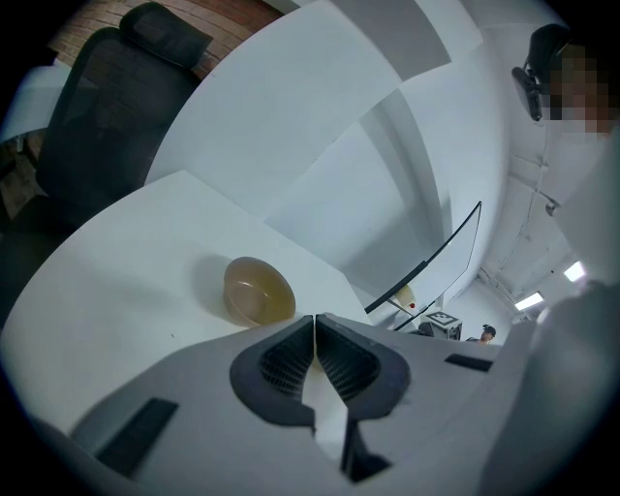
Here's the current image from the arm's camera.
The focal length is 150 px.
1. How big is the depth gap between the surface at (395, 274) and the surface at (311, 325)?
45.1 inches.
2. Estimate the distance that separates the surface at (252, 123) and the surface at (394, 241).
41.7 inches.
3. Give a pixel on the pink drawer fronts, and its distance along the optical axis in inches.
No pink drawer fronts in view.
